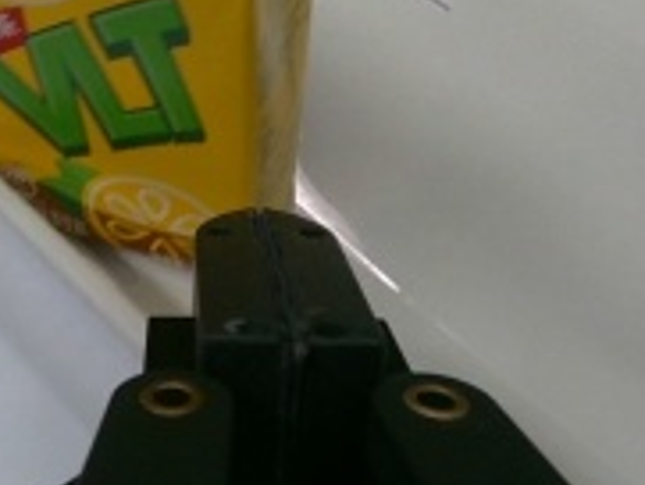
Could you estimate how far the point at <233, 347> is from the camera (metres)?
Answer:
about 0.075 m
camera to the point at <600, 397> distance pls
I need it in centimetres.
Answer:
about 18.3 cm
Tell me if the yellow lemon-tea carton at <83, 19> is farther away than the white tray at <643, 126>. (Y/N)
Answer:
N
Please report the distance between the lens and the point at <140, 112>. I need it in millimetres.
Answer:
about 132 mm
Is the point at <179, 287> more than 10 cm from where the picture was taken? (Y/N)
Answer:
Y
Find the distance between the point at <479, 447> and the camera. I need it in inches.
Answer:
about 2.7 in
